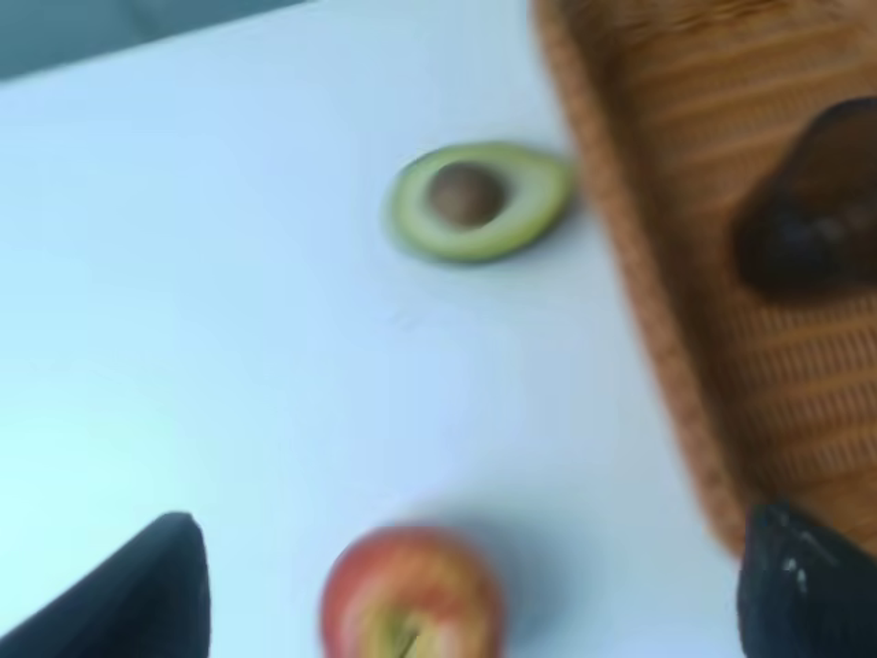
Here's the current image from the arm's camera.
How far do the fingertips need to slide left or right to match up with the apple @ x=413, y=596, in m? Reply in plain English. The sideways correction needed to align the end effector with the apple @ x=413, y=596 is 0.015 meters left.
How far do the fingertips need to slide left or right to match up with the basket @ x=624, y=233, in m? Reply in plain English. The sideways correction needed to align the end effector with the basket @ x=624, y=233 is 0.073 meters right.
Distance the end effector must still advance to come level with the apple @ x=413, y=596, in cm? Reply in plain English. Only counting the approach direction, the apple @ x=413, y=596 is forward of the fingertip plane by 15.2 centimeters.
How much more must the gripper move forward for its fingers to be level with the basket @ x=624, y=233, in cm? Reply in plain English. The approach-axis offset between the TCP and the basket @ x=624, y=233 is 23.5 centimeters.
